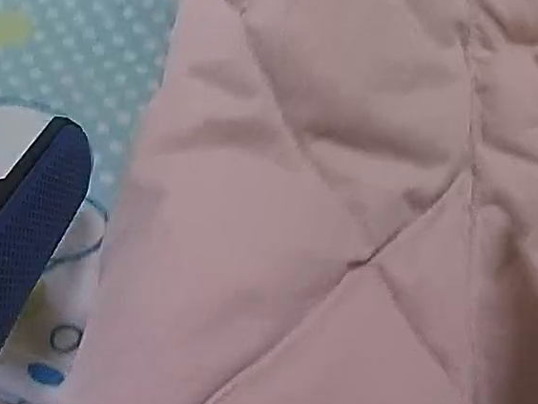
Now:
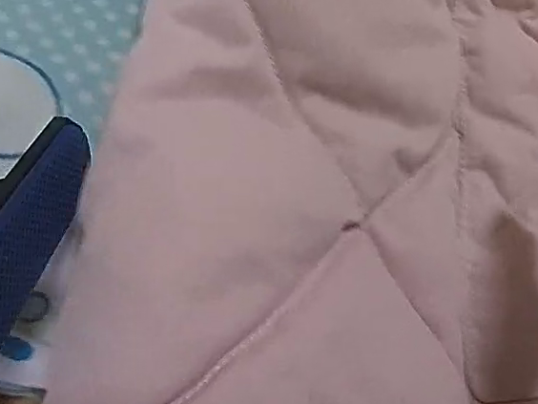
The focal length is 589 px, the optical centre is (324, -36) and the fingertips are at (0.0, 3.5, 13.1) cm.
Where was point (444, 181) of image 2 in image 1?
[455, 218]
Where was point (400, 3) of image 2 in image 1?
[409, 46]
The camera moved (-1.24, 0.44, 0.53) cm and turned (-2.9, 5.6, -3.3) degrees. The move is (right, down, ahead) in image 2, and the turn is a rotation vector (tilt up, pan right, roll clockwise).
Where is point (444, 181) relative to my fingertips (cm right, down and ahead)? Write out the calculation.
In image 1: (455, 218)
Lens distortion: large, but it mostly cancels out here
Corrected for the turn = (455, 218) rotated by (2.9, -5.6, 3.3) degrees = (380, 185)
Parallax in x = 380 - 444 = -64 px
Pixels from centre = 380 - 324 = 56 px
Depth = (focal length * move right - pixels from centre * move ahead) / parallax = (589 * (-1.24) - 56 * 0.53) / (-64) = (-730.36 - 29.68) / (-64) = -760.04 / (-64) = 11.9 cm
Right of the camera ≈ 2.6 cm
Down from the camera ≈ 4.7 cm
Offset = (right, down, depth) - fingertips = (2.6, 4.7, 11.9) - (0.0, 3.5, 13.1) = (2.6, 1.2, -1.2) cm
Between the fingers? maybe
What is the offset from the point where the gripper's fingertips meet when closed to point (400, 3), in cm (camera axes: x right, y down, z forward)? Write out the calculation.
In image 1: (409, 46)
Lens distortion: small
Corrected for the turn = (409, 46) rotated by (2.9, -5.6, 3.3) degrees = (347, 18)
Parallax in x = 347 - 400 = -53 px
Pixels from centre = 347 - 324 = 23 px
Depth = (focal length * move right - pixels from centre * move ahead) / parallax = (589 * (-1.24) - 23 * 0.53) / (-53) = (-730.36 - 12.19) / (-53) = -742.55 / (-53) = 14.0 cm
Right of the camera = (x - centre x) * depth / focal length = (400 - 324) * 14.0 / 589 = 1.8 cm
Down from the camera = (y - centre y) * depth / focal length = (3 - (-36)) * 14.0 / 589 = 0.9 cm
Offset = (right, down, depth) - fingertips = (1.8, 0.9, 14.0) - (0.0, 3.5, 13.1) = (1.8, -2.6, 0.9) cm
Between the fingers? no
